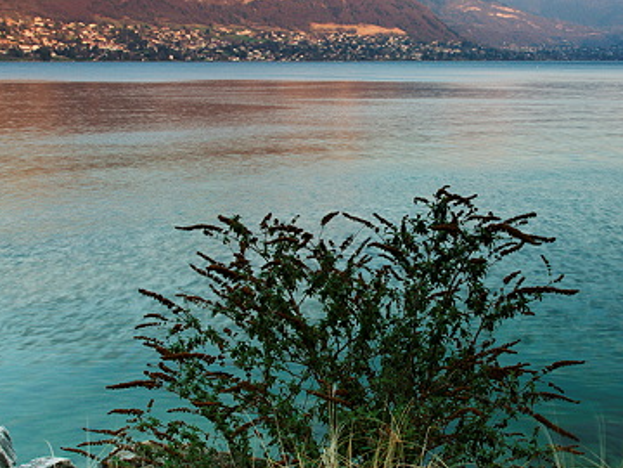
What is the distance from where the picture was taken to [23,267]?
62.7 ft

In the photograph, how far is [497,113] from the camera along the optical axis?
6624cm

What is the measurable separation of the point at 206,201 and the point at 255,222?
4.83 metres

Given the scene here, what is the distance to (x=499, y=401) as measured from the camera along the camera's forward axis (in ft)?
22.7

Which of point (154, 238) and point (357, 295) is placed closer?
point (357, 295)

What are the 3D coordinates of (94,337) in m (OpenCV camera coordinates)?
(-3.81, 1.81, 14.44)

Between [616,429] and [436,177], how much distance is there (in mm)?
22902

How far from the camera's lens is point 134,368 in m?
13.0

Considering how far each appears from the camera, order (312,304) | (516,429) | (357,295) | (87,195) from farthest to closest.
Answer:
(87,195), (312,304), (516,429), (357,295)

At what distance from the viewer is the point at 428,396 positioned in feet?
23.6

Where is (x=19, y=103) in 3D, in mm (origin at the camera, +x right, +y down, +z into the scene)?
(-27485, -12435, 76974)

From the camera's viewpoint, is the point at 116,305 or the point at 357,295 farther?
the point at 116,305

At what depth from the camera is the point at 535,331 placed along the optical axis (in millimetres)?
13962

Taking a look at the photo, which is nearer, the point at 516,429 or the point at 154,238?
the point at 516,429

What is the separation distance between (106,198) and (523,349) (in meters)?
18.8

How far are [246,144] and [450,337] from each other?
122 feet

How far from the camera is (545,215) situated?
2394 cm

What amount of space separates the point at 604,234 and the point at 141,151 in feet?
88.7

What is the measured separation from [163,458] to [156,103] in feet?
246

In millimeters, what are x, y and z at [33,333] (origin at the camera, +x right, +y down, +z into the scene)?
(-4906, 1753, 14595)

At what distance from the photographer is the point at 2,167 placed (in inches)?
1406

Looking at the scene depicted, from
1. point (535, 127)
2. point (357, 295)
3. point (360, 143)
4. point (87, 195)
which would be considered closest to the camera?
point (357, 295)

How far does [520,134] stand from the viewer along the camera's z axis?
160ft
